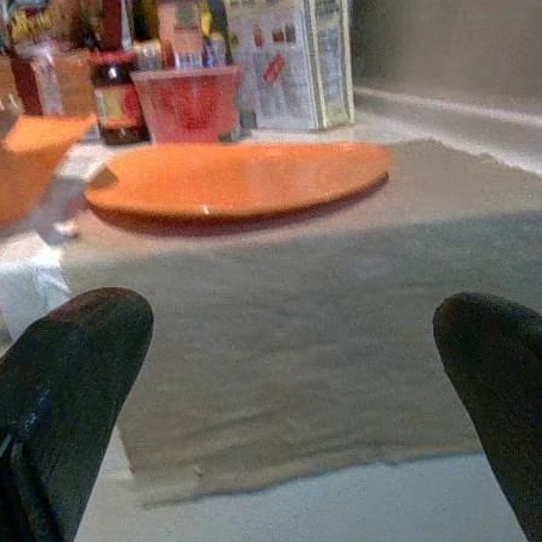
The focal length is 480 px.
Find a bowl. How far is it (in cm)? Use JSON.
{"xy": [188, 104], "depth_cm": 51.4}
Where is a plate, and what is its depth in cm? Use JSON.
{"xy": [351, 170], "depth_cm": 36.2}
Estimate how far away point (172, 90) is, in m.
0.508
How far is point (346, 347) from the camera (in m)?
0.319
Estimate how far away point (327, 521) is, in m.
0.400
